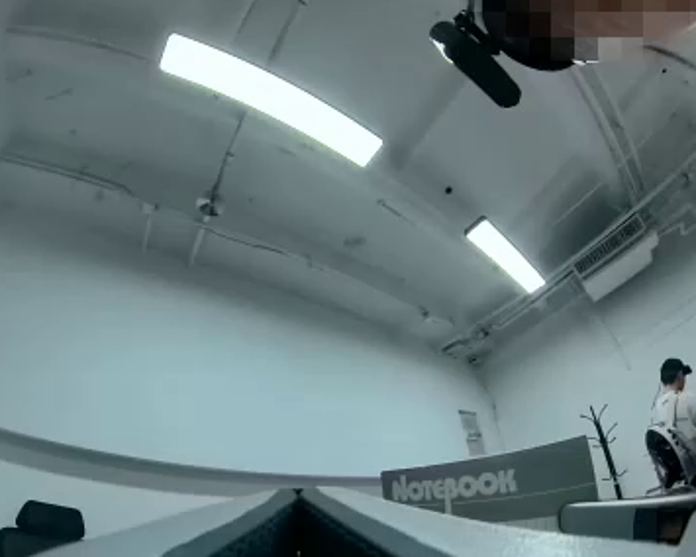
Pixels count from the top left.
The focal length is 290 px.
Between the point at (210, 83) and the point at (463, 222), the lens is nearest to the point at (210, 83).
Measured from the camera, the closer of the point at (191, 210) and the point at (455, 389) is the point at (191, 210).
Seen from the camera, the point at (395, 363) lies at a depth of 3.20 m.
Between the point at (461, 371) and the point at (408, 177), the lens is nearest to the point at (408, 177).
Measured point to point, the point at (210, 83) and the point at (408, 177) are 1.72 m apart.
